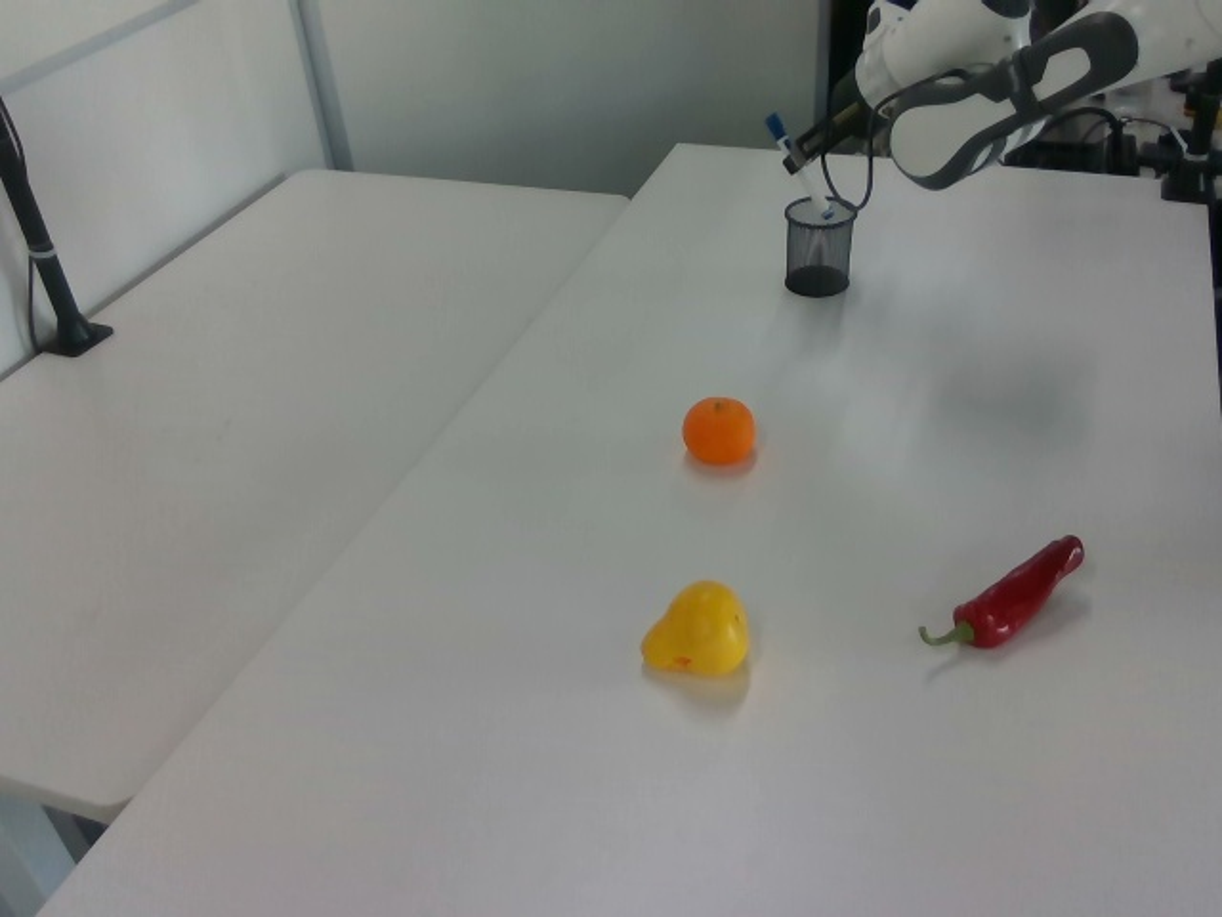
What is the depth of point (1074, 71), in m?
0.999
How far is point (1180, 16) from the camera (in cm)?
94.7
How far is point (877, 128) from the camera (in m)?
1.290
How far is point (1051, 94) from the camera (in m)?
1.020
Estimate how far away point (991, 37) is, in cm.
112.3
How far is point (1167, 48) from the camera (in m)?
0.966
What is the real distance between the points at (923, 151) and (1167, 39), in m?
0.229
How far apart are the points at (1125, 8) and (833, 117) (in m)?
0.380
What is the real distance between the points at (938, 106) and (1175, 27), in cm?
21.0
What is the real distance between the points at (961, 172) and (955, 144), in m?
0.035
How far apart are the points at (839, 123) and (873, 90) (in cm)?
7.1
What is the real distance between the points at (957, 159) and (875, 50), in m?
0.193
